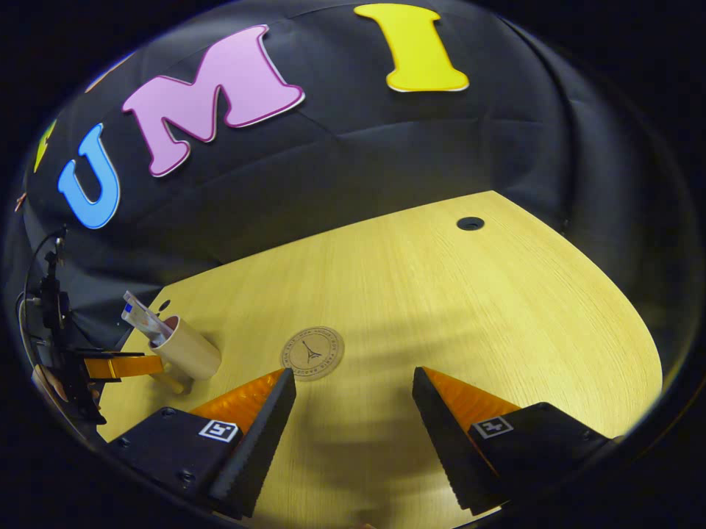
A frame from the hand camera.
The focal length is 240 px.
Q1. How far back from the lens is point (455, 375)? No need to be exact.
A1. Point (455, 375) lies at roughly 20 centimetres from the camera.

Q2. Give the depth of point (356, 283) relative to the camera. No need to be exact.
A2. The estimated depth of point (356, 283) from the camera is 38 centimetres.

Q3. From the camera's viewpoint, is point (526, 168) closer in than the coaster at (312, 352)? Return a boolean.
A3. False

Q4. How far away from the viewer does the cup at (187, 350) sit? No need to be exact.
A4. The cup at (187, 350) has a depth from the camera of 26 centimetres.

